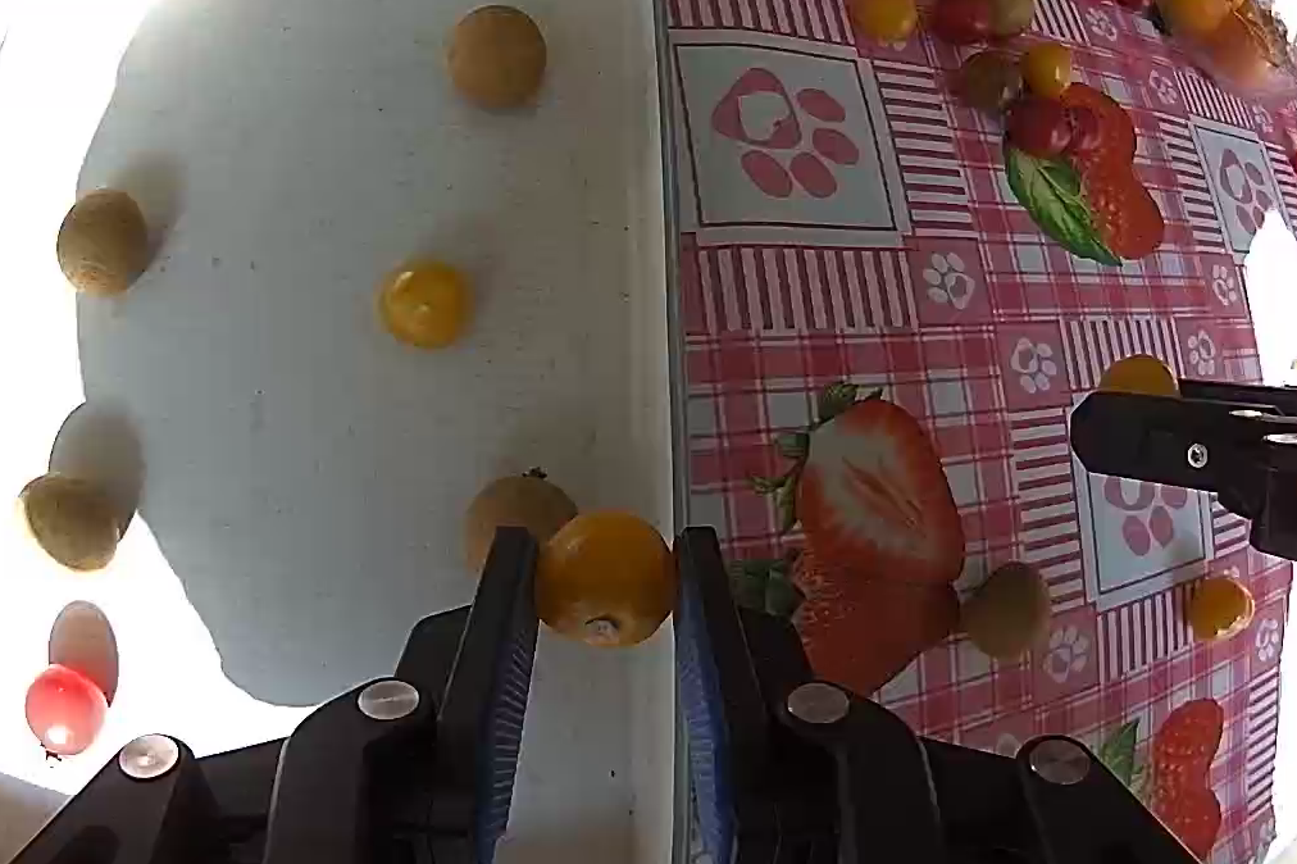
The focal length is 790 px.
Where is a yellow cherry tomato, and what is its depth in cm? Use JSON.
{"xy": [606, 577], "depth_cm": 11.4}
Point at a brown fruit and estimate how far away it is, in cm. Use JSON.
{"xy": [1005, 610], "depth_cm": 18.8}
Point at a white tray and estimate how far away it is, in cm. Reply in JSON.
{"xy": [663, 240], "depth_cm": 17.8}
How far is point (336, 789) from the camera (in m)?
0.06
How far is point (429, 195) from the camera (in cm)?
19.9
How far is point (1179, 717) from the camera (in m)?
0.21
